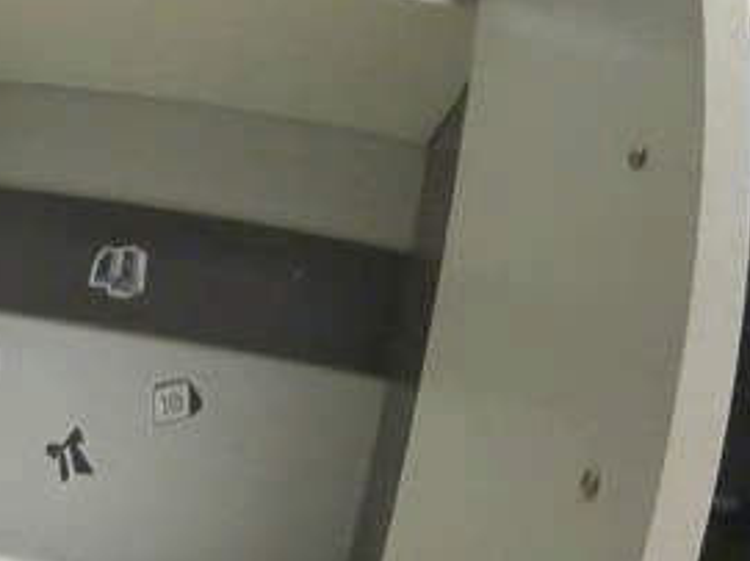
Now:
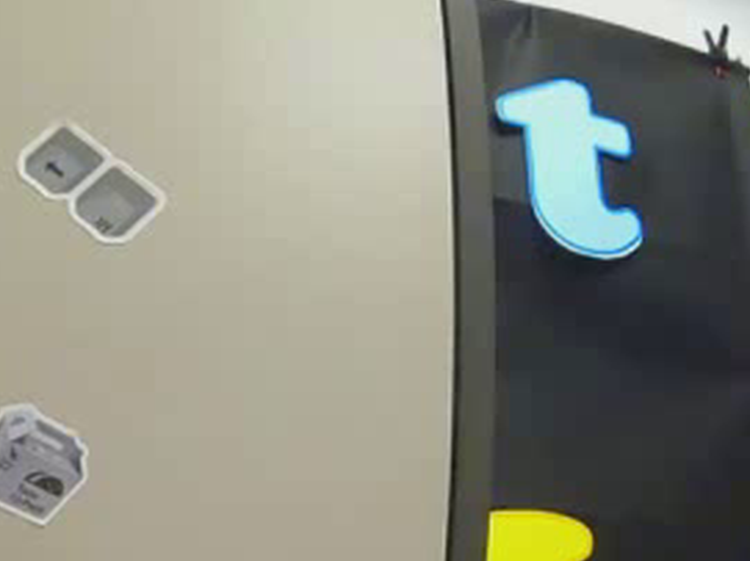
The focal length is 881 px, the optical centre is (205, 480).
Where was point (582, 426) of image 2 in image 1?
hidden
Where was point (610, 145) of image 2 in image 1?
hidden
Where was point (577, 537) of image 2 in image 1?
hidden
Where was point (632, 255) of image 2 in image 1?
hidden
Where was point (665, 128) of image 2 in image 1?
hidden
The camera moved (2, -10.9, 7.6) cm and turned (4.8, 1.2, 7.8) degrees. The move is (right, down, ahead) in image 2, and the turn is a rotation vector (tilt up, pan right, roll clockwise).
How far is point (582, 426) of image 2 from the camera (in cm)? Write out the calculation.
In image 1: hidden, so can't triangulate
Depth by eye ≈ 95.9 cm
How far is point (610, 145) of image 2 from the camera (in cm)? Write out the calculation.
In image 1: hidden, so can't triangulate
Depth by eye ≈ 96.0 cm
